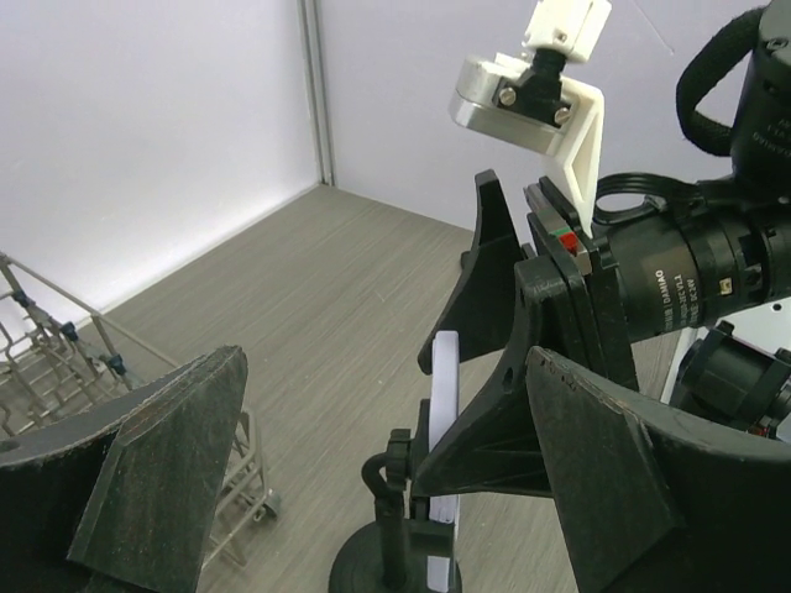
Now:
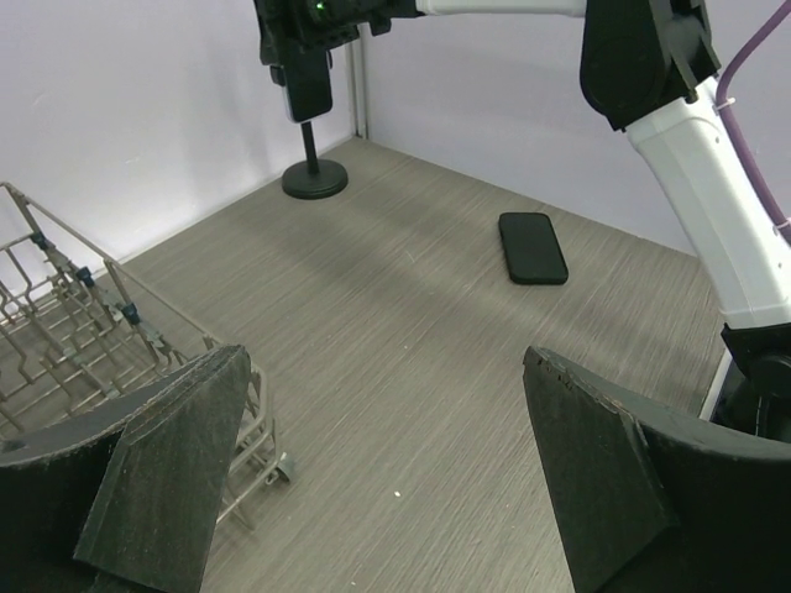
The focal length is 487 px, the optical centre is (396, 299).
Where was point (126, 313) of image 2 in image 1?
[111, 364]
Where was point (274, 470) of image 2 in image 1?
[262, 506]
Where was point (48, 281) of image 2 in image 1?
[27, 337]
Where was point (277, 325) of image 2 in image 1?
[256, 368]
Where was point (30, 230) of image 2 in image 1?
[10, 288]
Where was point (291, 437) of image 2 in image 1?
[275, 475]
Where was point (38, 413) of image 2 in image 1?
hidden
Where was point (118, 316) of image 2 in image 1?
[101, 368]
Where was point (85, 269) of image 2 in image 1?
[69, 324]
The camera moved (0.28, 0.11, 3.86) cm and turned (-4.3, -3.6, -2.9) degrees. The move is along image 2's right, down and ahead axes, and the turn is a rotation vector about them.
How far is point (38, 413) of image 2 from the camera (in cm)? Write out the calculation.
Match in image 1: hidden, so can't triangulate
Estimated depth: about 49.2 cm
